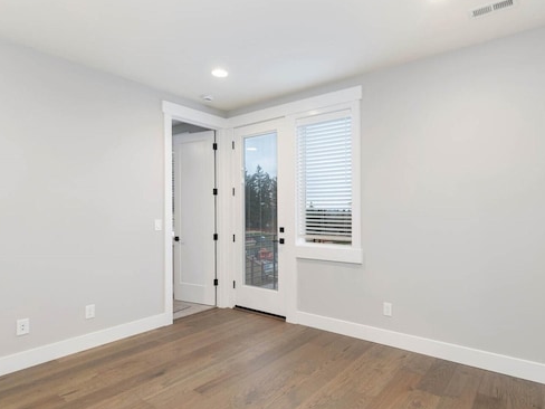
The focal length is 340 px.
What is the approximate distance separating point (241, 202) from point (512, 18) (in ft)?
11.2

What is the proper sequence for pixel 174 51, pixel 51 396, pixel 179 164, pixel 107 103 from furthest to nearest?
pixel 179 164 > pixel 107 103 > pixel 174 51 > pixel 51 396

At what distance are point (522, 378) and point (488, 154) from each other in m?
1.76

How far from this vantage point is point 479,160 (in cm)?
269

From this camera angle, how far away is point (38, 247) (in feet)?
10.2

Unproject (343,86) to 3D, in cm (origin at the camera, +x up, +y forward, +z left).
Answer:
(126, 357, -77)

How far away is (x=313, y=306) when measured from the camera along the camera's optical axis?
151 inches

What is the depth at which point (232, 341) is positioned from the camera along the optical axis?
347 cm

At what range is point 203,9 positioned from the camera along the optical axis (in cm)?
238

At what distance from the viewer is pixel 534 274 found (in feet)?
7.96

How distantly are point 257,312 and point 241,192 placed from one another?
1581 mm

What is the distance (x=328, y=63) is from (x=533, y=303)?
8.68ft

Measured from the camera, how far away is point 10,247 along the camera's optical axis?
2969 millimetres

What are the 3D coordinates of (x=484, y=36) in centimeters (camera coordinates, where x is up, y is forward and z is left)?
(135, 258, -170)

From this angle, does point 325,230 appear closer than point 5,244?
No

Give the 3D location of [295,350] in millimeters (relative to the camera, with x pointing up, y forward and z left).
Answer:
(-1378, 3195, -225)

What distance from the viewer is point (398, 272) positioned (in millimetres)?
3167

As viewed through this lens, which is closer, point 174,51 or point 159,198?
point 174,51

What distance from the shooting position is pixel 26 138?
10.1 ft

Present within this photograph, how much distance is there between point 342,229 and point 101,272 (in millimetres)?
2490

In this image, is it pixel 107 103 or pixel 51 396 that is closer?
pixel 51 396

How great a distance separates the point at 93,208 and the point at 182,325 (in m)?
1.63

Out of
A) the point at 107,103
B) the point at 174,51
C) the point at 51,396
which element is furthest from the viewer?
the point at 107,103
